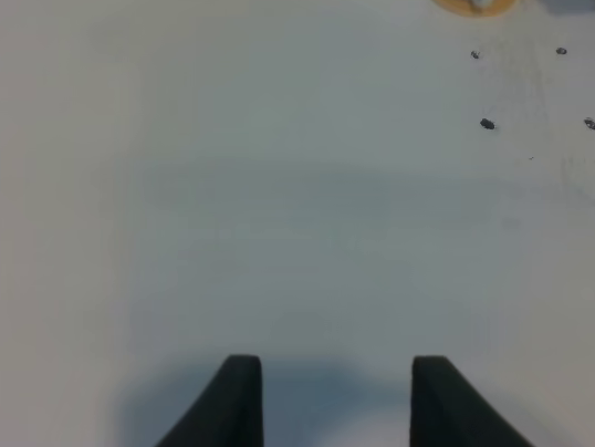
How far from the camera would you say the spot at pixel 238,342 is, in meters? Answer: 0.341 m
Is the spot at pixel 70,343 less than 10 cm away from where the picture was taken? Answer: No
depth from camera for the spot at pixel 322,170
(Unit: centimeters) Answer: 39.5 cm
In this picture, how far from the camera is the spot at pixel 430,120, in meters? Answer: 0.418 m
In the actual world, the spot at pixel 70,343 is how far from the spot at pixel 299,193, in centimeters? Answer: 14.4 cm
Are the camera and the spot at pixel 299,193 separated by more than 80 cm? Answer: No
